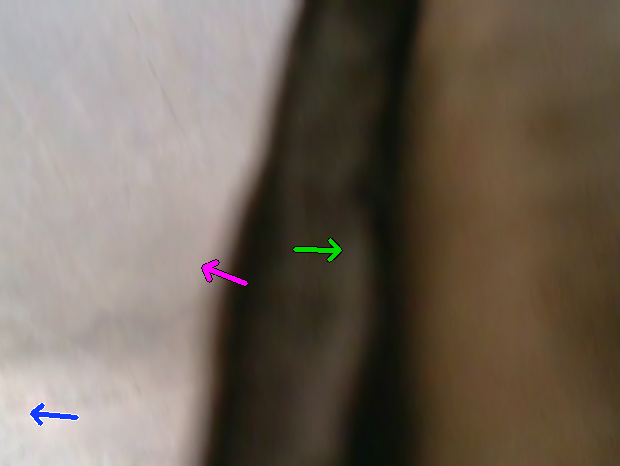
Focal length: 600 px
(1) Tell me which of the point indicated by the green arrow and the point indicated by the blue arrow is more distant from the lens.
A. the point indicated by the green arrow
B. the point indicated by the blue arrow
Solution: A
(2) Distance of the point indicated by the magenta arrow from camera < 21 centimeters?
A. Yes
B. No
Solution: A
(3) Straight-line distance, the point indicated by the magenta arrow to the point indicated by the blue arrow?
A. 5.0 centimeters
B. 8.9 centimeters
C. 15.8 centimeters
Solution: A
